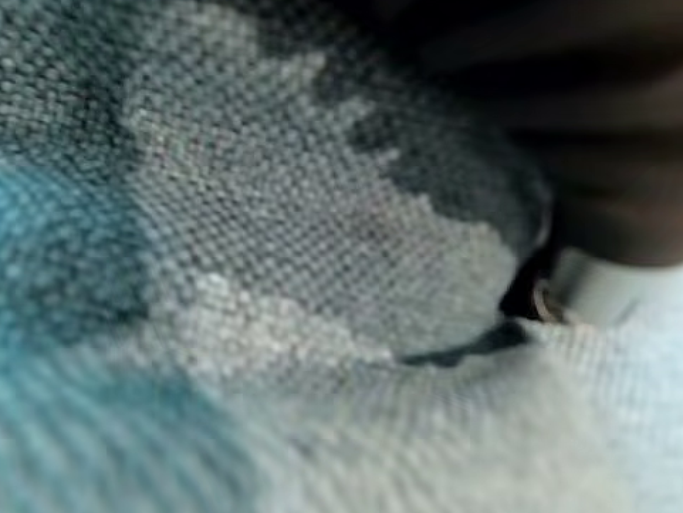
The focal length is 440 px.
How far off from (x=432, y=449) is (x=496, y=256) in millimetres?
37

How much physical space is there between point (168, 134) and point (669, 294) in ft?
0.364

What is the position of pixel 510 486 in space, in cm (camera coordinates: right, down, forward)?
(2.7, 3.7, 7.0)

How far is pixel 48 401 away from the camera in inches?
2.56

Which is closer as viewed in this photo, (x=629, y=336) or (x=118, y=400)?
(x=118, y=400)

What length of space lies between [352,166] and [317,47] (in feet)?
0.066

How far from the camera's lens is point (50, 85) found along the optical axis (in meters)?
0.078

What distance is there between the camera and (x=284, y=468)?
2.56 inches

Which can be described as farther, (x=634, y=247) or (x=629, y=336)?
(x=629, y=336)

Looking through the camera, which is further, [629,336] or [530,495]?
[629,336]

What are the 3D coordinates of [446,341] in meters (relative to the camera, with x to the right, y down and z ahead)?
(0.021, 0.017, 0.086)

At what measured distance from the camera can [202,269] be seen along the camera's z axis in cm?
7.9

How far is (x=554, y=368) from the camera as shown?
87 mm

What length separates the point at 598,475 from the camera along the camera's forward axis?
0.077m

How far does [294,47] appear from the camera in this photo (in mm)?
75

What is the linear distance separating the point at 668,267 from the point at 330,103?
6.4 cm

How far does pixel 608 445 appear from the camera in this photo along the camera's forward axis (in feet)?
0.266

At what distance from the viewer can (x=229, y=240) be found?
81mm

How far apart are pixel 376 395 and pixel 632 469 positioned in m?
0.053

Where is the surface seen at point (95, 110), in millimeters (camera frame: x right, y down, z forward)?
(-40, -24, 79)
